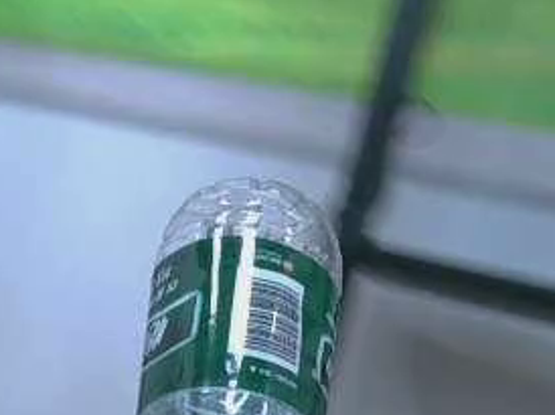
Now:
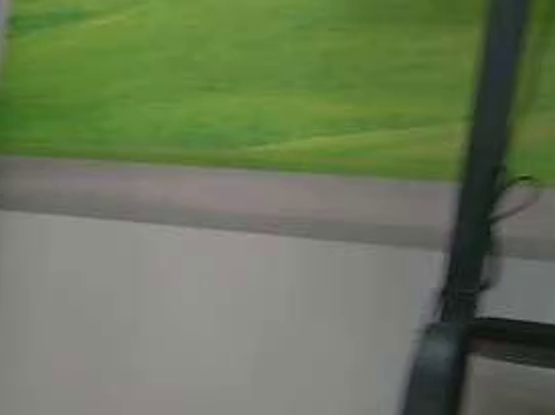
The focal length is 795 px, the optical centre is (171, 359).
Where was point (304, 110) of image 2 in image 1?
[226, 9]
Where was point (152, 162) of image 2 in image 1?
[70, 50]
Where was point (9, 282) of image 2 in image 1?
out of view
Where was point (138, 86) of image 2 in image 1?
out of view
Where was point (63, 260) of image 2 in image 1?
out of view
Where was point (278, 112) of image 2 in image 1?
[200, 9]
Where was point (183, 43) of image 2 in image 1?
out of view
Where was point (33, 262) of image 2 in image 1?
out of view
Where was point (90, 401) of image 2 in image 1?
out of view
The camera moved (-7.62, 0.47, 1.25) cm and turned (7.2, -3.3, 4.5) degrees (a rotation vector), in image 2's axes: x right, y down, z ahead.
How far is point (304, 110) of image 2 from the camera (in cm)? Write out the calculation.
Same point in image 1: (226, 9)
Lens distortion: small
Without the rotation = (226, 9) rotated by (-7.2, 3.3, -4.5) degrees = (246, 116)
Shift in x = 246 − 304 = -58 px
Pixels from centre = 246 − 171 = 75 px
Depth = (focal length × move right − pixels from centre × move ahead) ÷ shift = (795 × (-7.62) − 75 × 1.25) ÷ (-58) = (-6057.9 − 93.75) ÷ (-58) = -6151.65 ÷ (-58) = 106.1 cm
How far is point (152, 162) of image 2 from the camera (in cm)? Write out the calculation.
Same point in image 1: (70, 50)
Lens distortion: small
Without the rotation = (70, 50) rotated by (-7.2, 3.3, -4.5) degrees = (100, 168)
Shift in x = 100 − 152 = -52 px
Pixels from centre = 100 − 171 = -71 px
Depth = (focal length × move right − pixels from centre × move ahead) ÷ shift = (795 × (-7.62) − (-71) × 1.25) ÷ (-52) = (-6057.9 − (-88.75)) ÷ (-52) = -5969.15 ÷ (-52) = 114.8 cm
